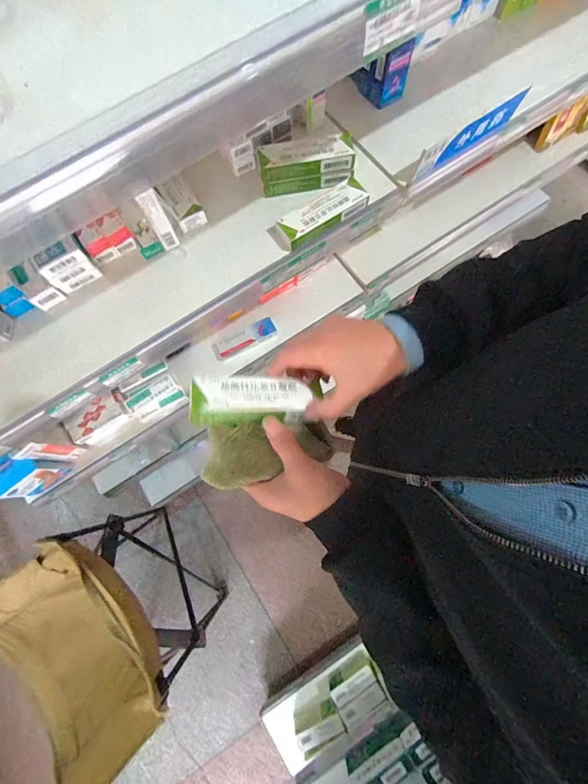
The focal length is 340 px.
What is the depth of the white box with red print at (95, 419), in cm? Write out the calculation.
Opposite edges: (71, 441), (120, 403)
Actual size ≈ 13.2 cm
Size in pixels = √((120 - 71)² + (441 - 403)²) = 62 px
Depth = focal length · actual size / size in pixels = 340 · 13.2 / 62 = 72.4 cm
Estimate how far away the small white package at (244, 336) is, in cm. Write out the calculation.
Opposite edges: (214, 354), (275, 324)
Actual size ≈ 15.4 cm
Size in pixels = √((275 - 214)² + (354 - 324)²) = 68 px
Depth = focal length · actual size / size in pixels = 340 · 15.4 / 68 = 77.0 cm
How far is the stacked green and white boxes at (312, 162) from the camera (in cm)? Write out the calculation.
Opposite edges: (259, 173), (355, 155)
Actual size ≈ 14.7 cm
Size in pixels = √((355 - 259)² + (173 - 155)²) = 98 px
Depth = focal length · actual size / size in pixels = 340 · 14.7 / 98 = 51.0 cm
